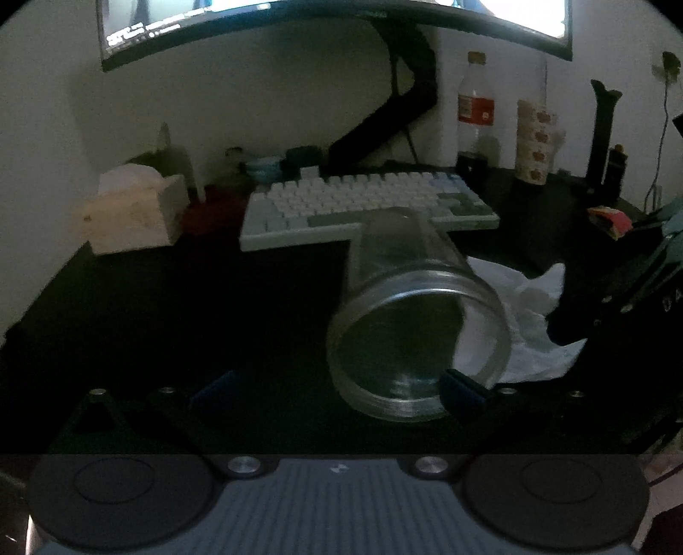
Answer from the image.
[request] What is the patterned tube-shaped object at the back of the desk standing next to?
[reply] A clear bottle with a red label
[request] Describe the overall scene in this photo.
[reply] A dimly lit dark desk stands against a pale wall, with a monitor above it and a light-coloured keyboard towards the back. A clear container lies on its side in front of the keyboard, beside a crumpled white sheet. A box of tissues sits on the left, various items stand at the back, and parts of the gripper fill the bottom of the view.
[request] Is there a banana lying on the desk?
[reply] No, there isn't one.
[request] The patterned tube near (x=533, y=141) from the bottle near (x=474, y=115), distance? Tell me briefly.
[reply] Approximately 145 millimeters.
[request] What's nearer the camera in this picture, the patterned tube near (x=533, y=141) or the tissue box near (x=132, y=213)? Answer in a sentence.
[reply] The closer one is the tissue box.
